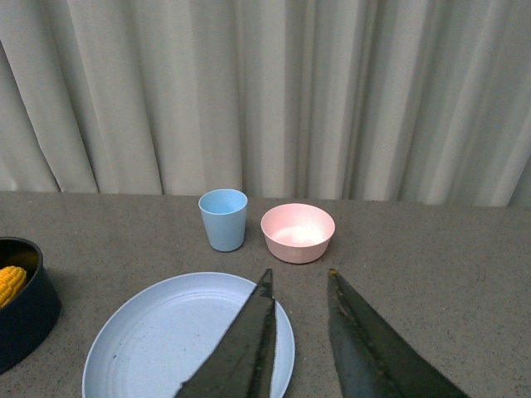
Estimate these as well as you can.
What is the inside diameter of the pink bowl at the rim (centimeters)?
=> 11.5 centimetres
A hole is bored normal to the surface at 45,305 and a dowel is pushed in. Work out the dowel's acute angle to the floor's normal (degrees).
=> 88 degrees
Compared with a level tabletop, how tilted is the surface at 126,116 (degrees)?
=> 88 degrees
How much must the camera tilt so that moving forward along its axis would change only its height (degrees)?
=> 60 degrees
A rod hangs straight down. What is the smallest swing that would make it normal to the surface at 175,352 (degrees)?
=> 2 degrees
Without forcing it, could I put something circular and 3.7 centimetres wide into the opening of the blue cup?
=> yes
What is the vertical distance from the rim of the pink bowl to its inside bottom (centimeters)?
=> 4.3 centimetres
